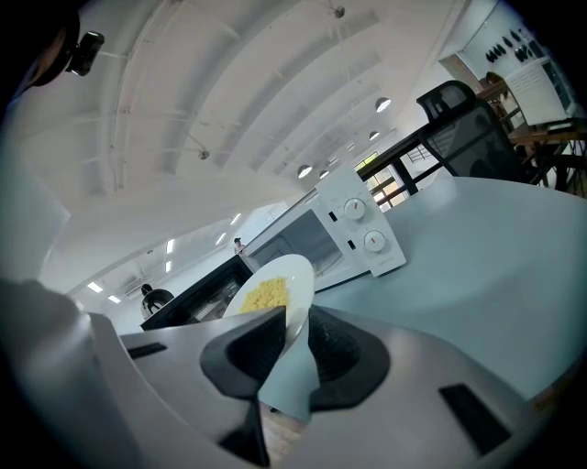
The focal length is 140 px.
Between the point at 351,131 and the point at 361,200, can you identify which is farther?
the point at 351,131

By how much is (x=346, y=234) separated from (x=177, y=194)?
3.442 metres

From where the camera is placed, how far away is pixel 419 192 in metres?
0.545

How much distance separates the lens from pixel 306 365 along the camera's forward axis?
207 mm

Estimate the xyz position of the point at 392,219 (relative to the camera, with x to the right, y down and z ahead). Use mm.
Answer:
(407, -71, 514)

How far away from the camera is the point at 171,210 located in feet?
7.169

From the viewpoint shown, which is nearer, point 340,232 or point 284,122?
point 340,232

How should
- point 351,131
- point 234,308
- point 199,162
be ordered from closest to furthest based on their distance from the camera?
point 234,308 < point 199,162 < point 351,131

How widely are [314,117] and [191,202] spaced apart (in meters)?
4.104

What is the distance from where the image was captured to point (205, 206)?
2796 mm

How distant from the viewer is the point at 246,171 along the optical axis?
4098 millimetres

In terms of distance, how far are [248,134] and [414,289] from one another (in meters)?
4.044

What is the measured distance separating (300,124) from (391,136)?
3.396 meters

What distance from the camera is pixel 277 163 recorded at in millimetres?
4587

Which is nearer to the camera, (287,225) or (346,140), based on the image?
(287,225)

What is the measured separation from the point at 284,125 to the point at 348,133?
2.418m

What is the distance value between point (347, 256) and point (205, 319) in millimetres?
414

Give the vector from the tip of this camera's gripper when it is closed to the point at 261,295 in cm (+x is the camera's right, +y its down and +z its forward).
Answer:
(-3.3, 1.7, 4.8)

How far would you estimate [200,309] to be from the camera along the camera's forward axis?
1.008 ft

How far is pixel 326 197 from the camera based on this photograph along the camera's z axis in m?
0.263

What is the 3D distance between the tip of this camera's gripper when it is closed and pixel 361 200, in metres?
0.219

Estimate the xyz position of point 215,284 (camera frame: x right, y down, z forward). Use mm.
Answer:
(-233, 140, 357)

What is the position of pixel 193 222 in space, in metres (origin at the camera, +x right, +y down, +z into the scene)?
(-2.100, -0.290, 2.461)

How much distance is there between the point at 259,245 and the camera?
41.2 cm

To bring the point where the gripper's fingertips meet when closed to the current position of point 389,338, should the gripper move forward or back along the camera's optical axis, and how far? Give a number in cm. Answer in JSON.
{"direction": "back", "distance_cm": 5.6}

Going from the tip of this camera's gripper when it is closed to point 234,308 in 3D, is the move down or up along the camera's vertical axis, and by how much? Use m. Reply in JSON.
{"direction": "down", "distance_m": 0.044}

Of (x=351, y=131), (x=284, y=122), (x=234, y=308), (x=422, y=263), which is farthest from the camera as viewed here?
(x=351, y=131)
